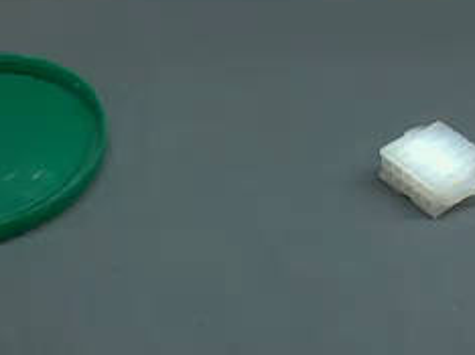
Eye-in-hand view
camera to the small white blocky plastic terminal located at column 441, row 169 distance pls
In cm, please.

The camera is 36.7 cm from the small white blocky plastic terminal located at column 441, row 169.

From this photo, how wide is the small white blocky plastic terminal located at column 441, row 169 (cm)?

Looks like 2.9 cm.

